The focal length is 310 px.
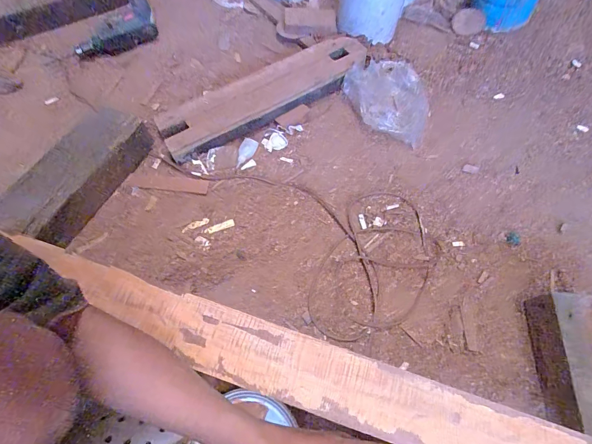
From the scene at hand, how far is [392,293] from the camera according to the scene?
580mm

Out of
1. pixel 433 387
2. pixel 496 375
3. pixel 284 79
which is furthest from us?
pixel 284 79

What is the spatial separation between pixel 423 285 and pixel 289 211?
307 millimetres

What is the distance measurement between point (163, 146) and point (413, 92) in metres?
0.609

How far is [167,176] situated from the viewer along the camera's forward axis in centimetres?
72.1

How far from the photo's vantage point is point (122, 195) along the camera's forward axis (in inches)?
27.57

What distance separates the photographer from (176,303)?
0.393 m

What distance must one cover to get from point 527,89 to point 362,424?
956 mm

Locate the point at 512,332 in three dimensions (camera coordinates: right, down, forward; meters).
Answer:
(0.393, 0.200, 0.536)

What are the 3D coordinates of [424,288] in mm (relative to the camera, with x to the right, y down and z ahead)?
(248, 127, 582)

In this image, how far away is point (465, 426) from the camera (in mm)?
328

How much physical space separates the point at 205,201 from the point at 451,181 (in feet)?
1.789

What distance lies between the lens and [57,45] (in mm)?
895

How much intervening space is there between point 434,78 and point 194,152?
65.2cm

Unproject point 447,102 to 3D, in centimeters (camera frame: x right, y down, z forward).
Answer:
(39.8, -31.4, 80.4)

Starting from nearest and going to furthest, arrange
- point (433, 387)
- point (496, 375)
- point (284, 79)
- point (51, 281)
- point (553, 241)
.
1. point (51, 281)
2. point (433, 387)
3. point (496, 375)
4. point (553, 241)
5. point (284, 79)

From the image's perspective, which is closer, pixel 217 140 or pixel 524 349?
pixel 524 349

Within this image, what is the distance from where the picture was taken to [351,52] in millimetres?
808

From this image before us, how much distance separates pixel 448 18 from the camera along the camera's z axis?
0.918 metres

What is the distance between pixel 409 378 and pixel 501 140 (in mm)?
655

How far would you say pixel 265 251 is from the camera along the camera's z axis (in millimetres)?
625

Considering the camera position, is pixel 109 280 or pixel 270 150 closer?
pixel 109 280
